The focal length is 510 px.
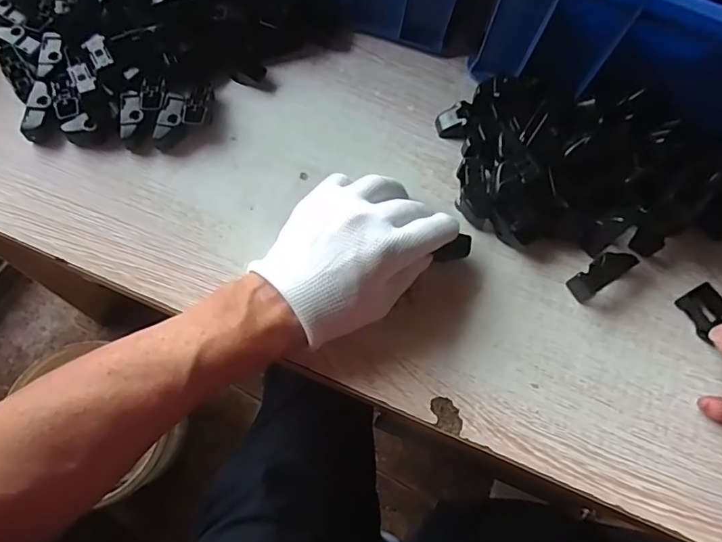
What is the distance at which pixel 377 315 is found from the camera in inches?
13.82

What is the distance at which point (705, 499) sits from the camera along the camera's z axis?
350mm

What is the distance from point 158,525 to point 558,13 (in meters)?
0.976

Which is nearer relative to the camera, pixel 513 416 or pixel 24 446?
pixel 24 446

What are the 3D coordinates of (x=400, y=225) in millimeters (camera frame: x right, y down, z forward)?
(26, -30, 342)

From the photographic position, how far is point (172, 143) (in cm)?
40.2

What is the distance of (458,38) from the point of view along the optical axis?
445 mm

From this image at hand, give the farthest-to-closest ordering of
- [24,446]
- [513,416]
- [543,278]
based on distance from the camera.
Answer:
[543,278] → [513,416] → [24,446]

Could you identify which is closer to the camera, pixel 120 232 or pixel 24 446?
pixel 24 446

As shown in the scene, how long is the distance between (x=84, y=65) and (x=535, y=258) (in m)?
0.376

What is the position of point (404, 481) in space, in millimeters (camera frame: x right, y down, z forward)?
(88, 440, 1060)

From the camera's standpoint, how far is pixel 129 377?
29.6 cm

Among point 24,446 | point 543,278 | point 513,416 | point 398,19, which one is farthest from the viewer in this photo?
point 398,19

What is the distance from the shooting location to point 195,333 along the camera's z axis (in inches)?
12.20

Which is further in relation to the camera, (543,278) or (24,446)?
(543,278)

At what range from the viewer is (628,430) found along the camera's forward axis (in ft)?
1.183

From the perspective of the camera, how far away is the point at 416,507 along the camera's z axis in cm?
104.1

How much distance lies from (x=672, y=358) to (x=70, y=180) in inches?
18.58

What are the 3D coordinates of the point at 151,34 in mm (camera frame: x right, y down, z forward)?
(-165, -185, 400)

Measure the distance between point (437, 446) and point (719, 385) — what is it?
768 millimetres

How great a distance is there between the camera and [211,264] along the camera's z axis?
0.377 metres

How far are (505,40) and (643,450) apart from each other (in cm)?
31.9

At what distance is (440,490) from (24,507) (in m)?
0.918
